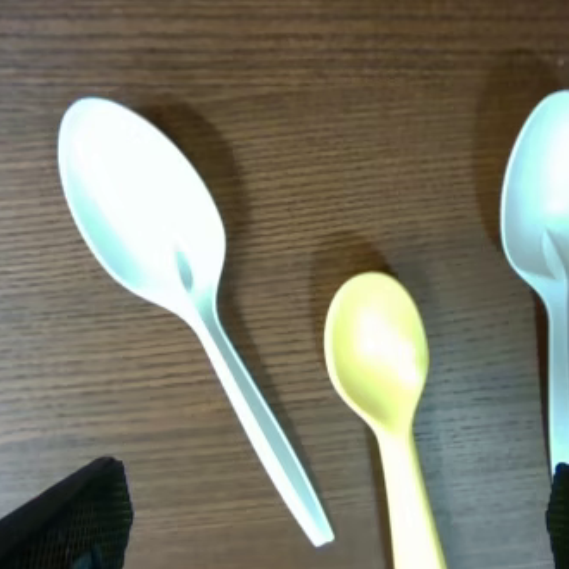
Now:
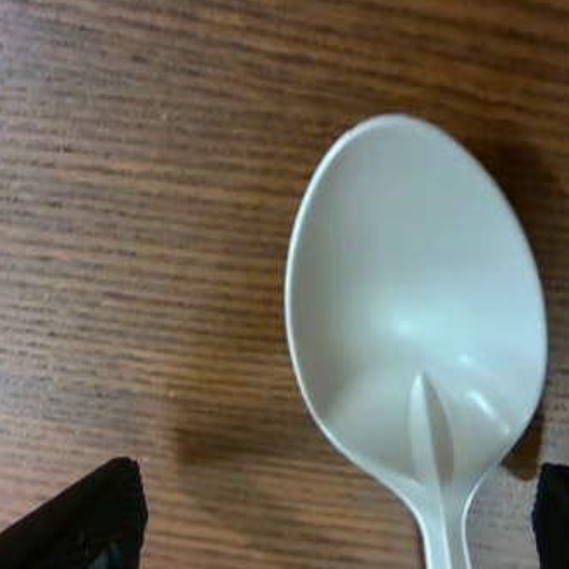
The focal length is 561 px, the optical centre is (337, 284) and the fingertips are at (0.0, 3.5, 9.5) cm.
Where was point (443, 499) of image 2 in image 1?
[192, 297]
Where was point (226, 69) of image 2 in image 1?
[14, 97]
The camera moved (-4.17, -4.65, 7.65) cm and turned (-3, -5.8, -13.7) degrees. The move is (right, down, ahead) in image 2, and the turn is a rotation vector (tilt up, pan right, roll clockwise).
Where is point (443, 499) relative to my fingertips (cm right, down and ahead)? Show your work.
Match in image 1: (192, 297)
Lens distortion: small
Without the rotation = (192, 297) rotated by (3, 5.8, 13.7) degrees = (255, 241)
Parallax in y = 241 − 499 = -258 px
Pixels from centre = 241 − 284 = -43 px
Depth = (focal length × move down − pixels from centre × move ahead) / parallax = (561 × (-4.65) − (-43) × 7.65) / (-258) = (-2608.65 − (-328.95)) / (-258) = -2279.7 / (-258) = 8.8 cm
Right of the camera = (x − centre x) × depth / focal length = (443 − 337) × 8.8 / 561 = 1.7 cm
Down from the camera = (y − centre y) × depth / focal length = (499 − 284) × 8.8 / 561 = 3.4 cm
Offset = (right, down, depth) − fingertips = (1.7, 3.4, 8.8) − (0.0, 3.5, 9.5) = (1.7, -0.1, -0.7) cm
Between the fingers? yes
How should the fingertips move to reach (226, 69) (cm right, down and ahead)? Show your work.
Match in image 1: (14, 97)
Lens distortion: small
Without the rotation = (14, 97) rotated by (3, 5.8, 13.7) degrees = (133, 10)
Parallax in x = 133 − 226 = -93 px
Pixels from centre = 133 − 337 = -204 px
Depth = (focal length × move right − pixels from centre × move ahead) / parallax = (561 × (-4.17) − (-204) × 7.65) / (-93) = (-2339.37 − (-1560.6)) / (-93) = -778.77 / (-93) = 8.4 cm
Right of the camera = (x − centre x) × depth / focal length = (226 − 337) × 8.4 / 561 = -1.7 cm
Down from the camera = (y − centre y) × depth / focal length = (69 − 284) × 8.4 / 561 = -3.2 cm
Offset = (right, down, depth) − fingertips = (-1.7, -3.2, 8.4) − (0.0, 3.5, 9.5) = (-1.7, -6.7, -1.1) cm
Between the fingers? no
